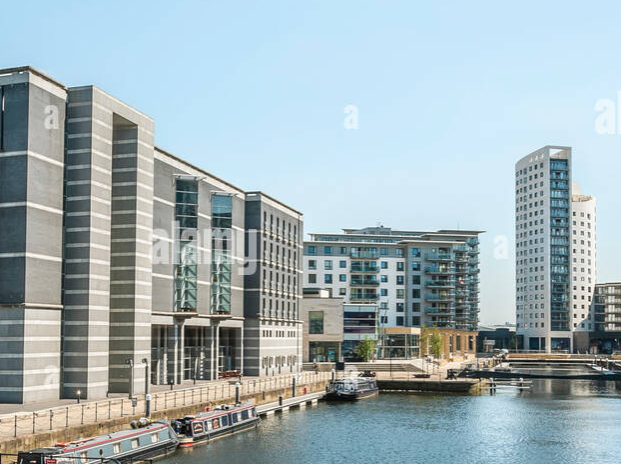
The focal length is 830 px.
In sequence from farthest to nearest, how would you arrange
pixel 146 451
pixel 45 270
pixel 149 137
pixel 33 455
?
pixel 149 137 > pixel 45 270 > pixel 146 451 > pixel 33 455

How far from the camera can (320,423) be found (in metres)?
64.0

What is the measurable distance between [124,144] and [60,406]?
21458 millimetres

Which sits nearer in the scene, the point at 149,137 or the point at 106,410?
the point at 106,410

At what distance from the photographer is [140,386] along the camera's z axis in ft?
194

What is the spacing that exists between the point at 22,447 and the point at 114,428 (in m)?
8.60

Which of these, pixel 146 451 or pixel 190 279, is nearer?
pixel 146 451

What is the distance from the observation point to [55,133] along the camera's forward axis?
51.6 meters

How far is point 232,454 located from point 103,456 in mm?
11614

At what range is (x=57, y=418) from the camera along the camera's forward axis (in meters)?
42.0

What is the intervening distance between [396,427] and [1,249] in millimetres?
32386

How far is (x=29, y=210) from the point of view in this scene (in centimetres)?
4823

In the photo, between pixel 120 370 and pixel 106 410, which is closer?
pixel 106 410

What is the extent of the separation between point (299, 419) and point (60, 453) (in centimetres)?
3680

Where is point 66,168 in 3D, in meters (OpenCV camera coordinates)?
(-16.10, -4.21, 53.90)

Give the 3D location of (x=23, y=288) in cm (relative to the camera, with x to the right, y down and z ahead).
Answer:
(-1690, 328, 4741)

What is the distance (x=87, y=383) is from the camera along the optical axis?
5178 centimetres

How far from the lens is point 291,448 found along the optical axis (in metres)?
49.7

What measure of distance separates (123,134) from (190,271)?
1556 centimetres

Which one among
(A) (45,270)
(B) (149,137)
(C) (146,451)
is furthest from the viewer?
(B) (149,137)

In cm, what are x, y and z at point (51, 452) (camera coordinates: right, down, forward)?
(-1021, 869, 3147)

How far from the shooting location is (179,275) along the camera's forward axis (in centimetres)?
6988

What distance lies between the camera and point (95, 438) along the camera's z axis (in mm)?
36804
